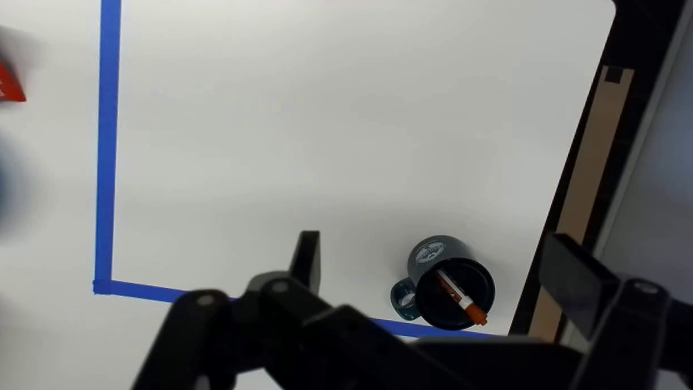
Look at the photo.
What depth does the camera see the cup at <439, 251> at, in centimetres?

I'd estimate 54.6 centimetres.

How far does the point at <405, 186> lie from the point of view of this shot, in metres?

About 0.576 metres.

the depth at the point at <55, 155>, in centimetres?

Somewhere near 55.5 centimetres.

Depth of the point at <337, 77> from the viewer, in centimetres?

It's 53.4 centimetres away.

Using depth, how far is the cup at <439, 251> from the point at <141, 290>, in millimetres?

My estimate is 435 millimetres.

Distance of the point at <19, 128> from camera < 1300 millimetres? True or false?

true

